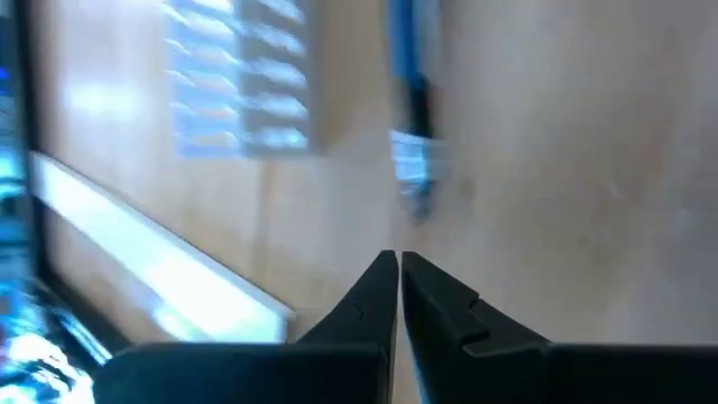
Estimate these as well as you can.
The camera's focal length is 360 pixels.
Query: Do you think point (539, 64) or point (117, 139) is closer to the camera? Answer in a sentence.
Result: It's point (539, 64).
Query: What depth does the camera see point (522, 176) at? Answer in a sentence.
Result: I'd say 13.7 cm.
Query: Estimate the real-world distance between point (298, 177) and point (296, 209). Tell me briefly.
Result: Somewhere around 1.8 cm.
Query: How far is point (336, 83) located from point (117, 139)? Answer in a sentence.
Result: I'd say 23.5 cm.
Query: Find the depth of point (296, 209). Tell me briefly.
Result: 20.3 cm.
